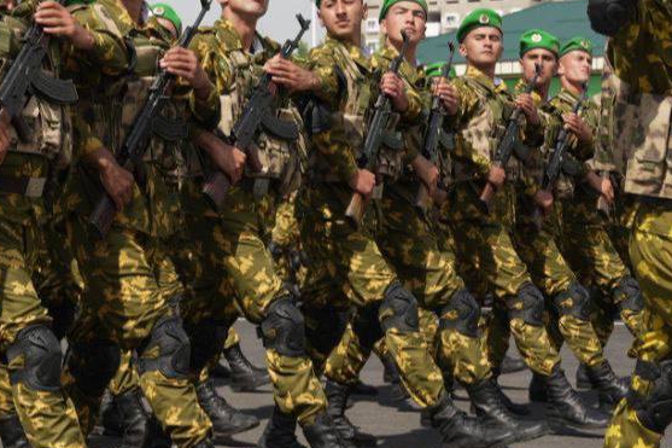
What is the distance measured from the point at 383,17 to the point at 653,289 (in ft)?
14.9

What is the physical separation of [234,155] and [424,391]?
154 centimetres

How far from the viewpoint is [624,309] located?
1106 cm

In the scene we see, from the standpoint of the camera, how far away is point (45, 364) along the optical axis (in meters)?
5.50

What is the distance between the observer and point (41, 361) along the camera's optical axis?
550 cm

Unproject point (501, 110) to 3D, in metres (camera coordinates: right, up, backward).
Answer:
(1.06, 0.73, -10.41)

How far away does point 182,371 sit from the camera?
635 centimetres

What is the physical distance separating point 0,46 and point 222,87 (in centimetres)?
192

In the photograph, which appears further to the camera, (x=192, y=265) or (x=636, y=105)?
(x=192, y=265)

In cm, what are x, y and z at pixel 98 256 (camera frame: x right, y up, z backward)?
(-98, -14, -652)

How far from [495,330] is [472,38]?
76.0 inches

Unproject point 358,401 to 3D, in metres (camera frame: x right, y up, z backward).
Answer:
(0.15, -1.20, -11.00)

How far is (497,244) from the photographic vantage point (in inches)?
387

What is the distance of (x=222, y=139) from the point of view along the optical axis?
756 cm

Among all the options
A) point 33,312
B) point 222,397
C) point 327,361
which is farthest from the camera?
point 222,397

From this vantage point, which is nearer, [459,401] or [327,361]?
[327,361]

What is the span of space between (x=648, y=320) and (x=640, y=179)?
53 cm

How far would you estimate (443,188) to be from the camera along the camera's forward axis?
366 inches

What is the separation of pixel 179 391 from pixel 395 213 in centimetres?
286

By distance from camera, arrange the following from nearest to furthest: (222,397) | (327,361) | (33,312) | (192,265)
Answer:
1. (33,312)
2. (192,265)
3. (327,361)
4. (222,397)

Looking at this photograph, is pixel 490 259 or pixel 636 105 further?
pixel 490 259

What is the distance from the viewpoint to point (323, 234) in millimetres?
8327

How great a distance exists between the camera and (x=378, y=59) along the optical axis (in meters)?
9.23
